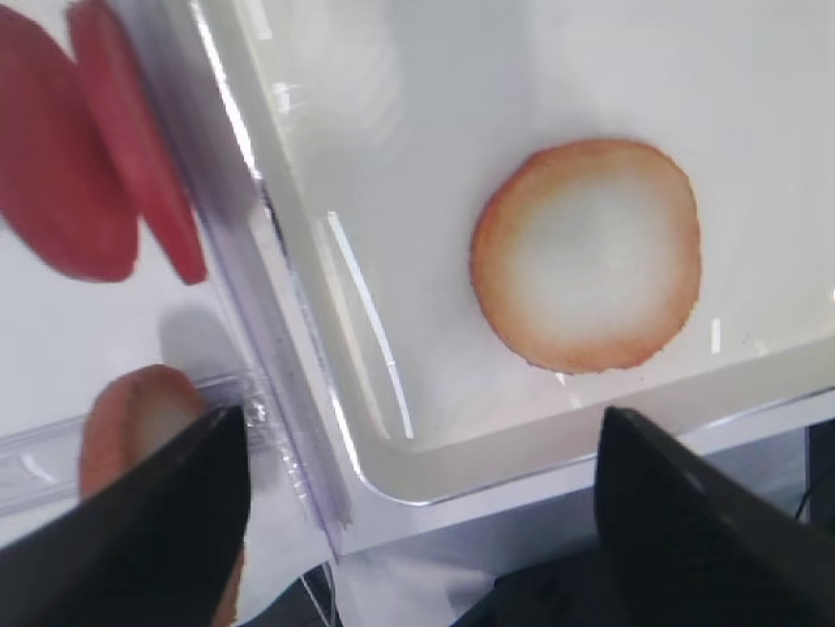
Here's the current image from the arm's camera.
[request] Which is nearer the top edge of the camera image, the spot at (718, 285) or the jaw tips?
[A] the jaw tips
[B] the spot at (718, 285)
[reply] [B] the spot at (718, 285)
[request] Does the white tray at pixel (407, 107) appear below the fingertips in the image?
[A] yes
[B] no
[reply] [B] no
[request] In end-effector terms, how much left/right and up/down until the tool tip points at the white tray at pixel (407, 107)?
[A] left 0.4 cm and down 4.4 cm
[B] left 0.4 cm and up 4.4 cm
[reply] [B] left 0.4 cm and up 4.4 cm
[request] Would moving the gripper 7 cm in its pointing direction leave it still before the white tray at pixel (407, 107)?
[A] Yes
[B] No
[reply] [A] Yes
